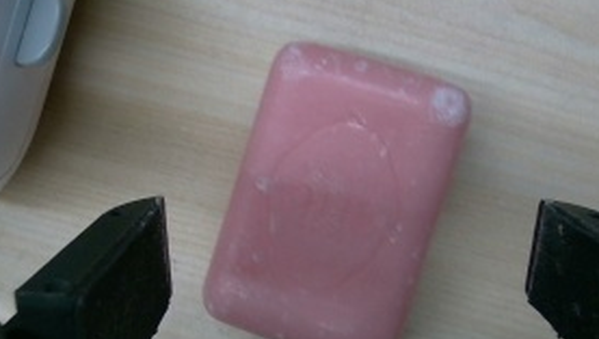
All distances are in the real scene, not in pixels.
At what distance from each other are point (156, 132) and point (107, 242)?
3.28 inches

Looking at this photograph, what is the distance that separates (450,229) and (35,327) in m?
0.114

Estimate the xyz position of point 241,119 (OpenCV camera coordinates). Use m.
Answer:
(-0.019, -0.016, 0.152)

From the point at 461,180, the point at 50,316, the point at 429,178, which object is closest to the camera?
the point at 50,316

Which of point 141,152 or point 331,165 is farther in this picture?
point 141,152

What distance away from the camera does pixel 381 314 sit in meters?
0.116

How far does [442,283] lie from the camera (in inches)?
5.59

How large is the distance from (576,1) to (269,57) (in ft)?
0.307

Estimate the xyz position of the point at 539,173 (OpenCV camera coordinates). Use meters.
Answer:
(0.072, 0.001, 0.140)

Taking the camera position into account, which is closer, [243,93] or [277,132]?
[277,132]

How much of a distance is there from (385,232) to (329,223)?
14mm

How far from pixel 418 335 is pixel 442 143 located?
0.207 ft

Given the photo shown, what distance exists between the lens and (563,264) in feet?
0.284

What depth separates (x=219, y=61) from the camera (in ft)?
0.503

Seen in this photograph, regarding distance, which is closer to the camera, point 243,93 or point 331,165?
point 331,165

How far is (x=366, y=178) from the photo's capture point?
0.118 m

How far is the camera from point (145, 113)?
15.6cm

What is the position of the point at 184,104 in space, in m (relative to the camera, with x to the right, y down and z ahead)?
(-0.037, -0.021, 0.154)

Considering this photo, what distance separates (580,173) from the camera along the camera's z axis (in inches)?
5.45

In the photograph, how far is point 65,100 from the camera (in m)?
0.159

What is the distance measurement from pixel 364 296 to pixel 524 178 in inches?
2.51

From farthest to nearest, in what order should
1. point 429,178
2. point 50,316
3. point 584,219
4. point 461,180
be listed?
1. point 461,180
2. point 429,178
3. point 584,219
4. point 50,316

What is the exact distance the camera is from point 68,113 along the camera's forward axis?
0.521 ft
